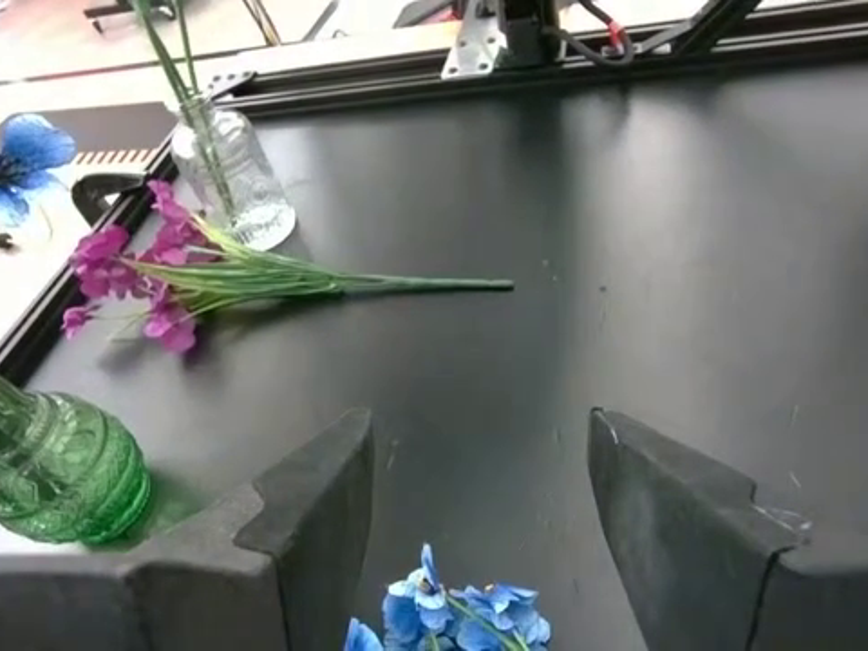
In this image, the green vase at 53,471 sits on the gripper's left.
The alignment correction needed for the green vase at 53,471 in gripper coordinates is 20.0cm left and 11.0cm down.
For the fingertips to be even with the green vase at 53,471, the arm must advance 15.2cm.
